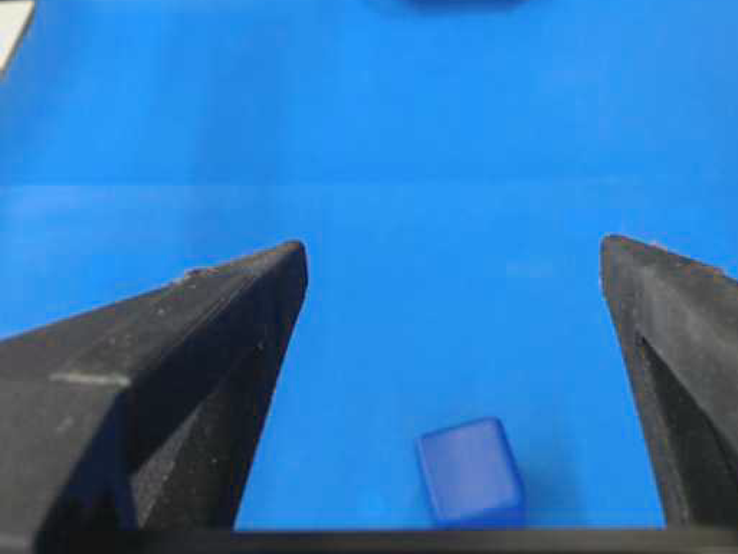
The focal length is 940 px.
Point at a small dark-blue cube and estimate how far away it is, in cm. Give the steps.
Pixel: (471, 474)
Edges: (427, 491), (516, 469)
Span in the image = √((516 - 427)² + (491 - 469)²) = 92 px
Physical span ≈ 3.8 cm
Depth = focal length · physical span / span in the image = 940 · 3.8 / 92 = 38.8 cm
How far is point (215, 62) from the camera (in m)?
0.621
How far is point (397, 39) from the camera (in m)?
0.630
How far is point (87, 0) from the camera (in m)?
0.671
